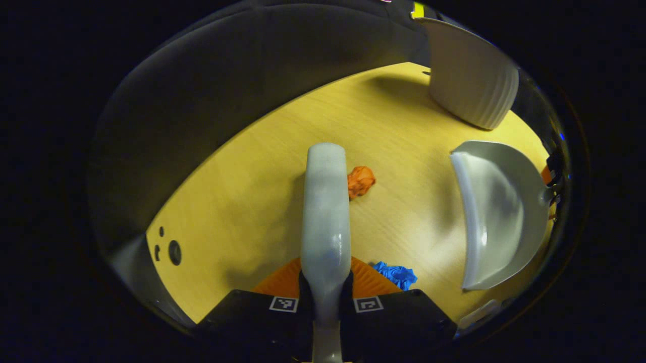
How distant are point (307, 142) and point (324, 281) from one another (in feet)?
0.65

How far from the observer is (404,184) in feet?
0.55

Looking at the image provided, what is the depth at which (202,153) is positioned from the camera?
242 mm

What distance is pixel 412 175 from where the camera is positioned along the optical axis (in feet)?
0.56

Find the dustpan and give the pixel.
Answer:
(497, 212)

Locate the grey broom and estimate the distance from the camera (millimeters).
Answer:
(325, 201), 119 millimeters

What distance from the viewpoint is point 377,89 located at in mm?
269

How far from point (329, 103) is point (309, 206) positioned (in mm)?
244

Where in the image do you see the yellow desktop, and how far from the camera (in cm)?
(241, 191), 20.4 cm

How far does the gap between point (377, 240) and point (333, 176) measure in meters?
0.09

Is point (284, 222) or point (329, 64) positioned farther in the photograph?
point (329, 64)

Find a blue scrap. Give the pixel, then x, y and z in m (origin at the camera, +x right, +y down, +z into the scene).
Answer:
(395, 275), at (0.067, 0.095, 0.115)

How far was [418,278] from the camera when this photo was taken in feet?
0.39

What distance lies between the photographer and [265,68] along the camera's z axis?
7.48 inches

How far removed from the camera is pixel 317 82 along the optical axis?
29.0cm

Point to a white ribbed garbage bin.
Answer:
(467, 80)

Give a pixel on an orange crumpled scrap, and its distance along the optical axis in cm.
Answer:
(361, 181), 16.0 cm

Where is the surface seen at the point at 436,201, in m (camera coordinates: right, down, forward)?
(0.131, 0.023, 0.151)

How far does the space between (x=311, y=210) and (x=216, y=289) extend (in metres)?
0.20

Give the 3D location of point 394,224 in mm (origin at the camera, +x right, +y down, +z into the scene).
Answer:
(75, 47, 152)

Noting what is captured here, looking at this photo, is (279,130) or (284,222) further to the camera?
(279,130)

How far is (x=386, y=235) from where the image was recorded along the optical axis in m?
0.15

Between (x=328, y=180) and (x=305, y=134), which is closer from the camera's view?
(x=328, y=180)
